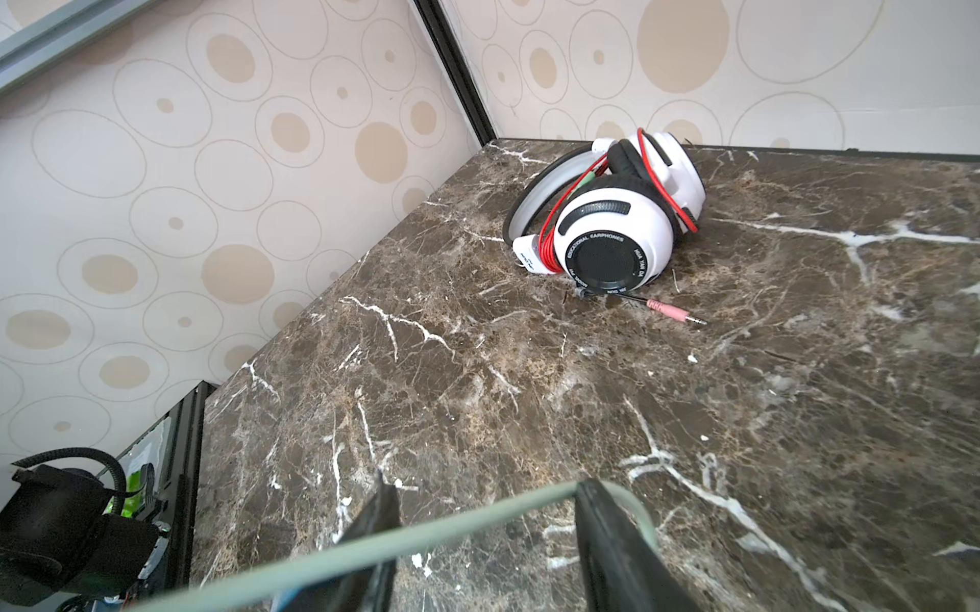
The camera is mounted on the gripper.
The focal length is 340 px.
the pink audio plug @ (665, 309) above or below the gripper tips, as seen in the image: above
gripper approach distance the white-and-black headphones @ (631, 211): 199 millimetres
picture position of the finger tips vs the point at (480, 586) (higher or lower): higher
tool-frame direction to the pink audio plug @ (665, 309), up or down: down
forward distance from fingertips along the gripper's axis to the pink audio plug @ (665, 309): 190 millimetres
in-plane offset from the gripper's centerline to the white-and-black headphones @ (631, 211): right 111 millimetres / up 27 millimetres
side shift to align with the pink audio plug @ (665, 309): right 150 millimetres
